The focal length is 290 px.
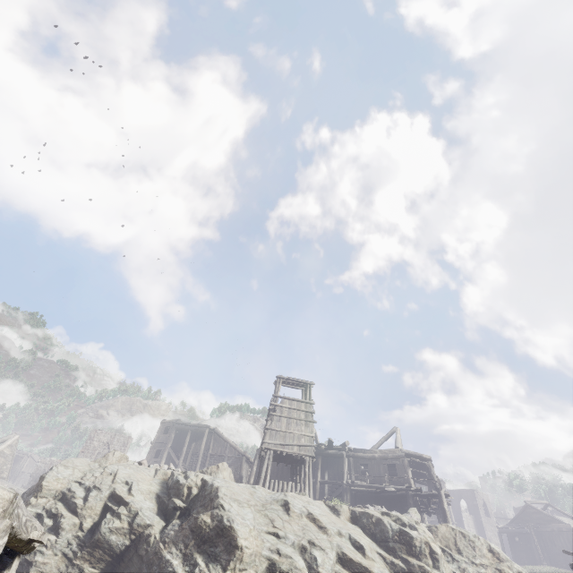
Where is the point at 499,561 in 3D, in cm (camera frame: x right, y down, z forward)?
(1013, 1312, 1365)

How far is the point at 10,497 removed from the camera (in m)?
4.16

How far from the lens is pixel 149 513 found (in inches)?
447

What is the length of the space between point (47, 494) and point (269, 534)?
9142 millimetres

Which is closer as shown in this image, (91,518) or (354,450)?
(91,518)

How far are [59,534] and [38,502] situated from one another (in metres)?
1.83

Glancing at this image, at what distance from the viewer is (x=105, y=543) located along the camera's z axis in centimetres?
1047

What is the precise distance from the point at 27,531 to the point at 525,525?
2527 inches

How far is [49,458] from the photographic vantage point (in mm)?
42000

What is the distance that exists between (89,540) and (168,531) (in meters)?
3.00

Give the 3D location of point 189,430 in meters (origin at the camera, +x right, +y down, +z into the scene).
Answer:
(-12.74, 18.84, 37.56)

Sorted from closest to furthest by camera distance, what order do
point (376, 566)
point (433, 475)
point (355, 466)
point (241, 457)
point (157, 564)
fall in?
point (157, 564)
point (376, 566)
point (433, 475)
point (355, 466)
point (241, 457)

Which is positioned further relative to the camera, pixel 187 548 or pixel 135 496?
pixel 135 496

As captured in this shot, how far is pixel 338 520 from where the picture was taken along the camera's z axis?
13.2m

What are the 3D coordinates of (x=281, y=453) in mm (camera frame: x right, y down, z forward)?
(-350, 11857, 20344)

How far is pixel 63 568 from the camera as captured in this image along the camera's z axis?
10102 millimetres

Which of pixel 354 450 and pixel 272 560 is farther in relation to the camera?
pixel 354 450

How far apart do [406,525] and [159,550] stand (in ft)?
35.1

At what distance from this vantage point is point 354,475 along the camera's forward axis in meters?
25.5

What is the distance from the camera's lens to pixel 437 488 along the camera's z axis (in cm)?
2116

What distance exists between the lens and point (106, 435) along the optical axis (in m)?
44.8

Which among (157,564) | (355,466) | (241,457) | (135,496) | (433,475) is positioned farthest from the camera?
(241,457)

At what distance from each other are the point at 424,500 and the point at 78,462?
27.0 metres
